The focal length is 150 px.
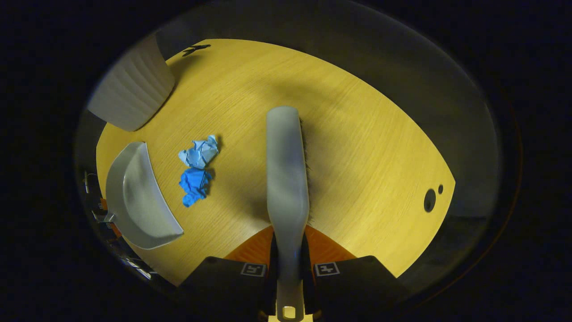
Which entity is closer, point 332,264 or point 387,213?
point 332,264

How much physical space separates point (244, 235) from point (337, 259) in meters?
0.112

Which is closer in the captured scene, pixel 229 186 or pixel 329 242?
pixel 329 242

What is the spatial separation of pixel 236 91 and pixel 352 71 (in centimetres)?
22.6

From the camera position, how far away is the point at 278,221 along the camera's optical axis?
0.350 feet

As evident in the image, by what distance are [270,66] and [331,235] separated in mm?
308

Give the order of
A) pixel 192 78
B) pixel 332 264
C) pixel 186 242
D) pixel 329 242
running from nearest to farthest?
pixel 332 264, pixel 329 242, pixel 186 242, pixel 192 78

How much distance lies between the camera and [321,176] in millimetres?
161

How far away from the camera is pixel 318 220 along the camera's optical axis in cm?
15.1

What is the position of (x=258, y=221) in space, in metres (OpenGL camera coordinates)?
(-0.032, -0.073, -0.149)

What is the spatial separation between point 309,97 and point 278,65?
106 mm

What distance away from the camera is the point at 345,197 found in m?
0.157

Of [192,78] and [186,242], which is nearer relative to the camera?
[186,242]

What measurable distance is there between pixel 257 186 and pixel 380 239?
193 mm

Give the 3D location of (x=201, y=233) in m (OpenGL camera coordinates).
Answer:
(-0.111, -0.102, -0.141)

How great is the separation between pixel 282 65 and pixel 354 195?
0.262 metres

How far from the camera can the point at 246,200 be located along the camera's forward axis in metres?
0.153

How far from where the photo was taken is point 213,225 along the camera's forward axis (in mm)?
145

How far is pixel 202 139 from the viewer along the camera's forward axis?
163 mm

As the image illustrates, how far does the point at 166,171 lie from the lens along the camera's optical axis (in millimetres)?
154

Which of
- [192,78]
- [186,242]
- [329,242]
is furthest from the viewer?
[192,78]

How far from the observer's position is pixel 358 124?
17.7cm

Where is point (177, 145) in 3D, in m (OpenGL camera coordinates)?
(-0.158, 0.032, -0.162)
